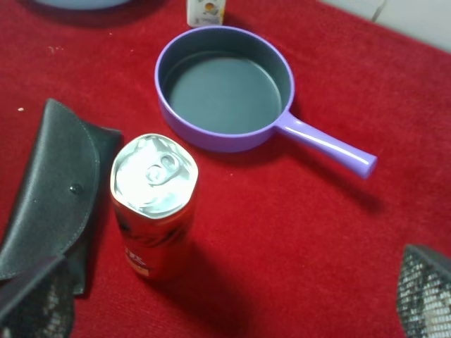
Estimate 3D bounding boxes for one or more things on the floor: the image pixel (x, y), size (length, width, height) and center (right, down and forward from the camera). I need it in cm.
1. red soda can: [153, 179], [5.8, 4.9, 14.9], [-5.2, 3.9, 32.1] cm
2. purple toy frying pan: [221, 89], [22.7, 14.4, 5.7], [3.9, -7.6, 44.8] cm

